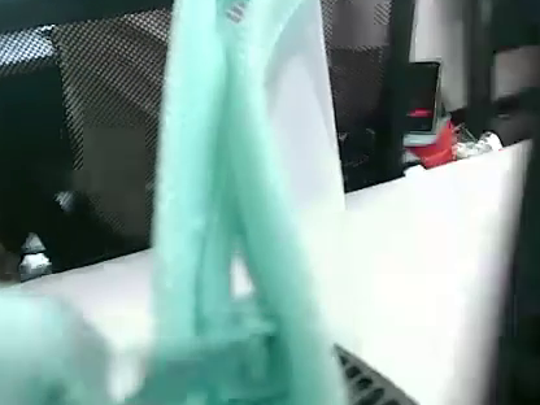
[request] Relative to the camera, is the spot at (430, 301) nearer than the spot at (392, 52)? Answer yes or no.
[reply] yes
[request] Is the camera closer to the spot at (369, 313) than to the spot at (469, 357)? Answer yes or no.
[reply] no
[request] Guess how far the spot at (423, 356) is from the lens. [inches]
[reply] 12.9 inches
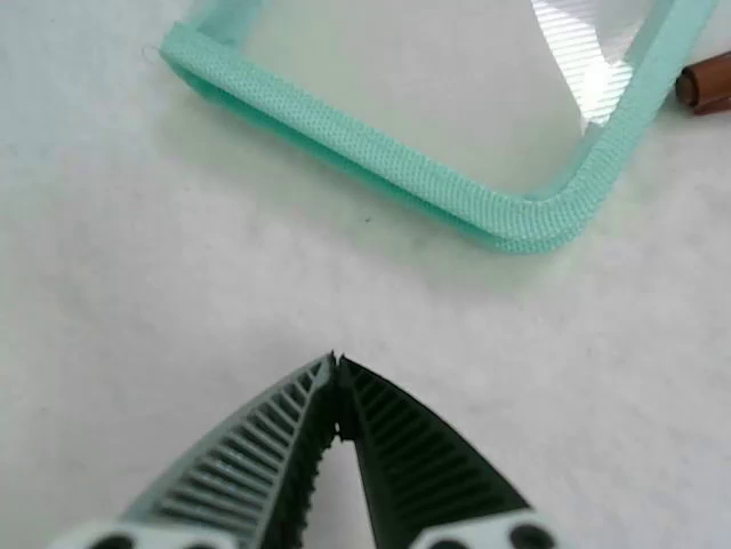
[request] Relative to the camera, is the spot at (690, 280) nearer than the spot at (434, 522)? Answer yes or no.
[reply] no
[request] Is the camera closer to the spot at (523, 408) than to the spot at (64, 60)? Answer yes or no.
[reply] yes
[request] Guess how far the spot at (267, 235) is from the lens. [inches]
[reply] 6.4 inches
